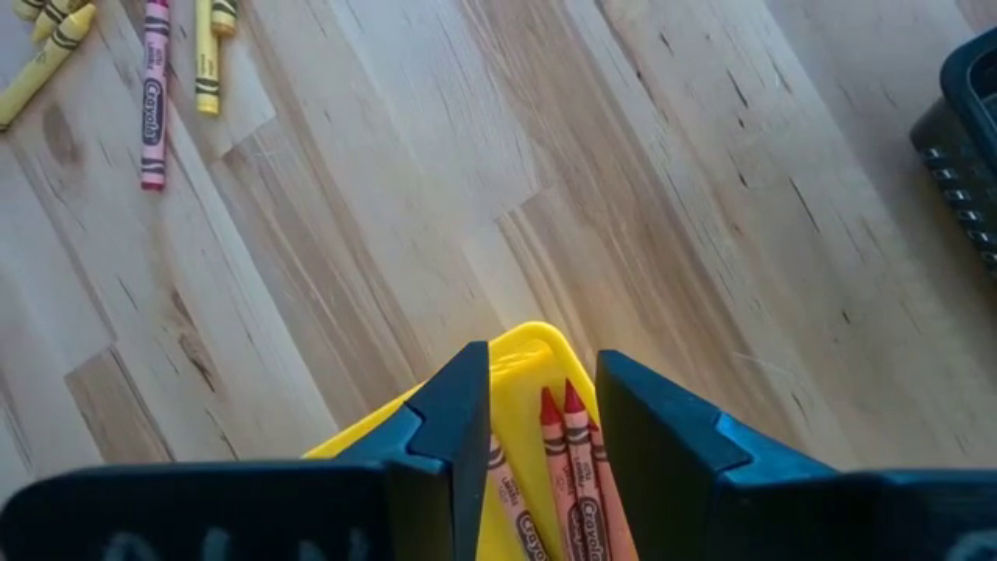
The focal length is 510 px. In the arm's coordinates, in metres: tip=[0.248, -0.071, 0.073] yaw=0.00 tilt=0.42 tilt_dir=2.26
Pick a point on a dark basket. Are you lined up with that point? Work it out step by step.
Dark basket: at (974, 131)
Going straight down, the gripper lands at: (596, 322)
Offset right in the picture ≈ 0.089 m
Offset up in the picture ≈ 0.053 m
Picture right, in the arm's axes = (cos(yaw), sin(yaw)) = (cos(0.00), sin(0.00)) = (1.000, 0.000)
Picture up, in the arm's axes = (-sin(yaw), cos(yaw)) = (0.000, 1.000)
Move = offset right · picture right + offset up · picture up = 0.089 · (1.000, 0.000) + 0.053 · (0.000, 1.000) = (0.089, 0.053) m
Goal = tip + move = (0.248, -0.071) + (0.089, 0.053) = (0.337, -0.018) m
Distance to move = √(0.089² + 0.053²) = 0.104 m
Lined up (within 0.02 m)? 0.104 ≥ 0.02, so no
